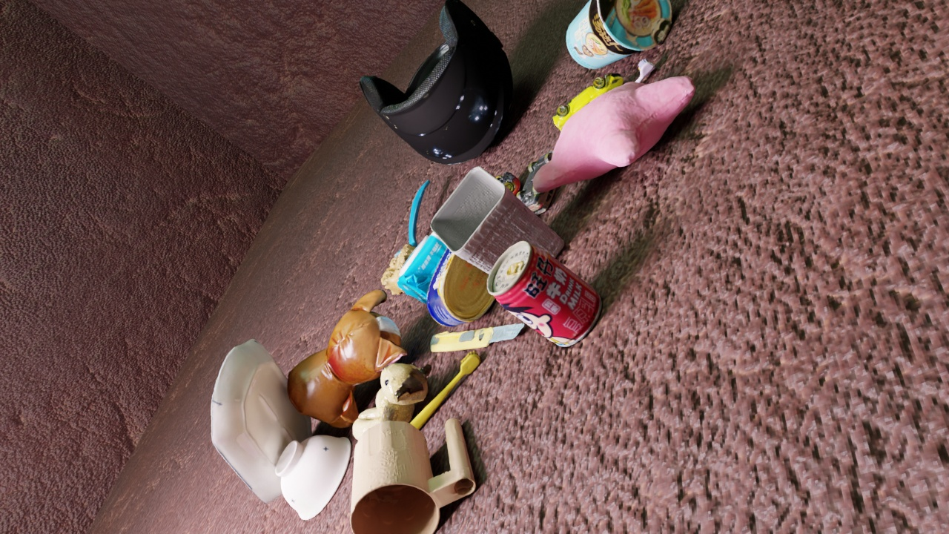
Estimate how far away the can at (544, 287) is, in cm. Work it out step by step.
Edge pixels: (497, 259), (592, 328)
True size across the view ~ 11.2 cm
Size in pixels = sqrt((592 - 497)**2 + (328 - 259)**2) = 117 px
Focal length ~ 680 px
Depth = focal length * true size / size in pixels = 680 * 11.2 / 117 = 65.1 cm
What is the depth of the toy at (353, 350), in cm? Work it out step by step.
Edge pixels: (386, 296), (289, 399)
True size across the view ~ 19.4 cm
Size in pixels = sqrt((386 - 289)**2 + (399 - 296)**2) = 141 px
Depth = focal length * true size / size in pixels = 680 * 19.4 / 141 = 93.6 cm
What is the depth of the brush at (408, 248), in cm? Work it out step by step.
Edge pixels: (424, 181), (394, 295)
True size across the view ~ 20.2 cm
Size in pixels = sqrt((424 - 394)**2 + (295 - 181)**2) = 118 px
Depth = focal length * true size / size in pixels = 680 * 20.2 / 118 = 116.4 cm
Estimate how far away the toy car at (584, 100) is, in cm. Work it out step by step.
Edge pixels: (553, 122), (619, 74)
True size across the view ~ 10.7 cm
Size in pixels = sqrt((619 - 553)**2 + (122 - 74)**2) = 82 px
Depth = focal length * true size / size in pixels = 680 * 10.7 / 82 = 88.7 cm
